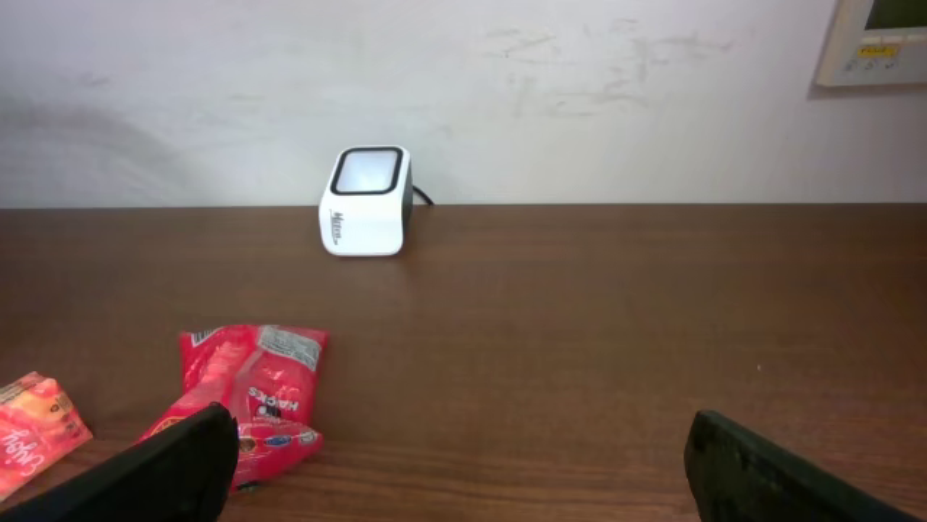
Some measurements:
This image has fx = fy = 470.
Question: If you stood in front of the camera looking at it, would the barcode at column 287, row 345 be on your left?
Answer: no

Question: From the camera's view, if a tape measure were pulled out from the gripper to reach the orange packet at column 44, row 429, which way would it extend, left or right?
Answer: left

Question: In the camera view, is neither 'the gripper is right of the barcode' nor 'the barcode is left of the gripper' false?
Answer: yes

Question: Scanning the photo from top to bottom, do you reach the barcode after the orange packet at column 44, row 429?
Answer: no

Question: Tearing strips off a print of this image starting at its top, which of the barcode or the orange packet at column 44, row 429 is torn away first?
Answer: the barcode

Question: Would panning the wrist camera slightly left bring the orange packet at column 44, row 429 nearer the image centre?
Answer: yes

